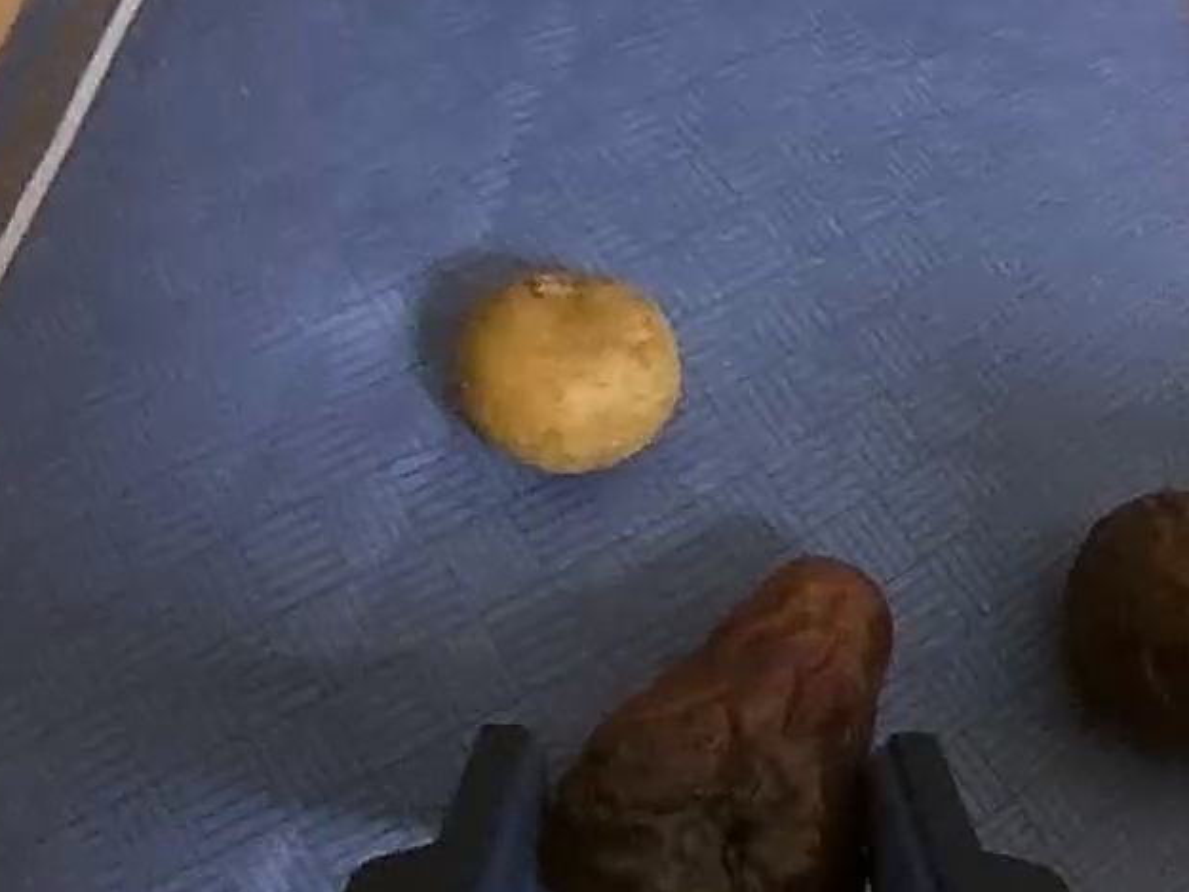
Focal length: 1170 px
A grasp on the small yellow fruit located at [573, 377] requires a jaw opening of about 1.0 in.
